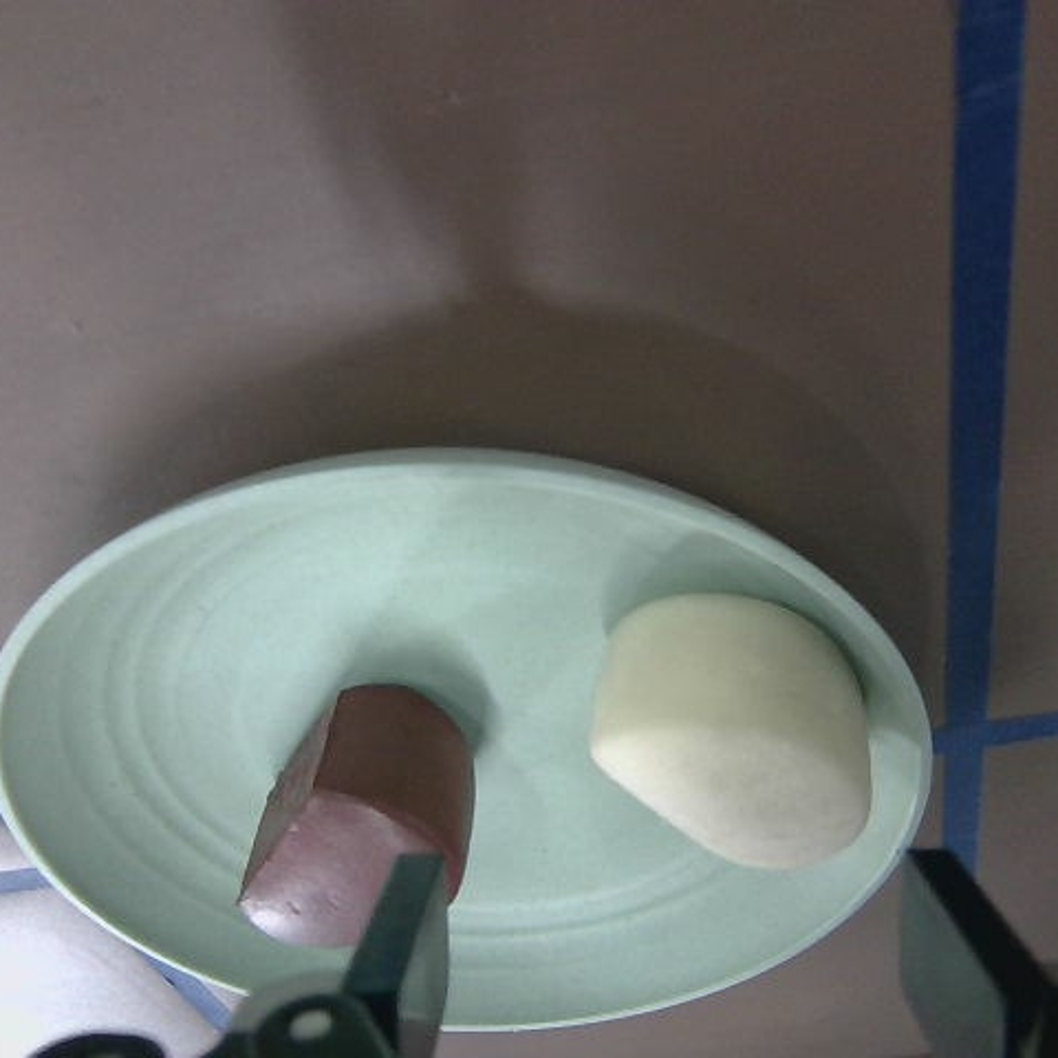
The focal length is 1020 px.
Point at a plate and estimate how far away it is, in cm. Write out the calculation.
Location: (463, 574)
Opposite edges: (0, 655), (918, 816)
Size in pixels = √((918 - 0)² + (816 - 655)²) = 932 px
Physical size ≈ 18.7 cm
Depth = focal length × physical size / size in pixels = 1020 × 18.7 / 932 = 20.5 cm
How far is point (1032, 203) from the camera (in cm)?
16.1
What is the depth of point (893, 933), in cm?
31.1
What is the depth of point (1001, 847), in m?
0.282
